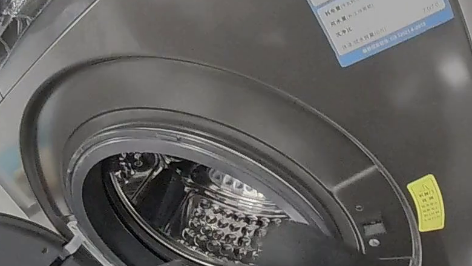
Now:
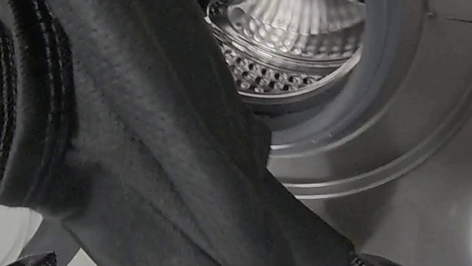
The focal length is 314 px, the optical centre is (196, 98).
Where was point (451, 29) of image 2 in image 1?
[382, 263]
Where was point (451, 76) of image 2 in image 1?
out of view
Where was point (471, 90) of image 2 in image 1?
out of view
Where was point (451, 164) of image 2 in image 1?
out of view
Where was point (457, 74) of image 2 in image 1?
out of view
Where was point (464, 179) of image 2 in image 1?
out of view
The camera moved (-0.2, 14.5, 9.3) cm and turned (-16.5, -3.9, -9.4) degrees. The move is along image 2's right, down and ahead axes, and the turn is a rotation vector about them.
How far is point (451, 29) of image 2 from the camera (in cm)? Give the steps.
Match in image 1: (382, 263)
Lens distortion: too large to triangulate
Depth by eye ≈ 16.2 cm
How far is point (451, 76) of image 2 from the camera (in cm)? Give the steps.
Match in image 1: out of view, so can't triangulate
Depth by eye ≈ 17.7 cm
